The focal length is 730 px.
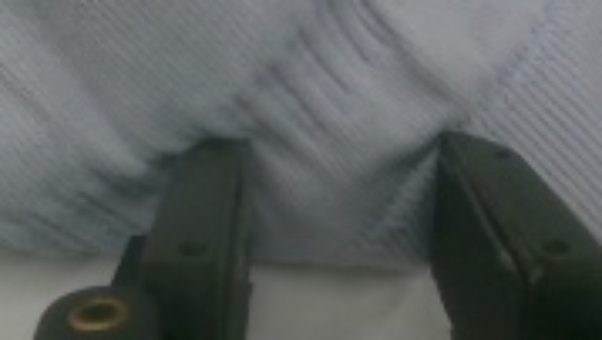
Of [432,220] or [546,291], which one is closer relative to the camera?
[546,291]

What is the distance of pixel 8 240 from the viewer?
87 millimetres

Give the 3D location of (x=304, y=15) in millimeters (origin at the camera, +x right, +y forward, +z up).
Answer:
(0, 87, 19)

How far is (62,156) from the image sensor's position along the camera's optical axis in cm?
8.3

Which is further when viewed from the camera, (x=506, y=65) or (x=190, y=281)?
(x=506, y=65)

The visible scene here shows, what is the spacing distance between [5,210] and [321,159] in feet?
0.12

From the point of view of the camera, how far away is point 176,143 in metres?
0.09

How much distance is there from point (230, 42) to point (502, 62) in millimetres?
36

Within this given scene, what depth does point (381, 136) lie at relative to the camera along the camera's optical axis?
8.9cm

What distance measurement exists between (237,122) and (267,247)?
2.0 centimetres

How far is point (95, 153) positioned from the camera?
0.275ft

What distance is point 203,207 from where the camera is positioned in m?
0.07

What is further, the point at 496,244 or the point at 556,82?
the point at 556,82

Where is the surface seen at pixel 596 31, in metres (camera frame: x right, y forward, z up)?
(0.040, 0.099, 0.019)

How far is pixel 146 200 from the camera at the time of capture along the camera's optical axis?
90 millimetres

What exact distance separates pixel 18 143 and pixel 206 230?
0.03 m

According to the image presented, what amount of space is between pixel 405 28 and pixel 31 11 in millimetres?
45

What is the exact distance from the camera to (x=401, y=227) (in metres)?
0.09

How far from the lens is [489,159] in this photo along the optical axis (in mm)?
87

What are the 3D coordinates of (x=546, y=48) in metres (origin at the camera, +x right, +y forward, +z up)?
(0.032, 0.096, 0.016)
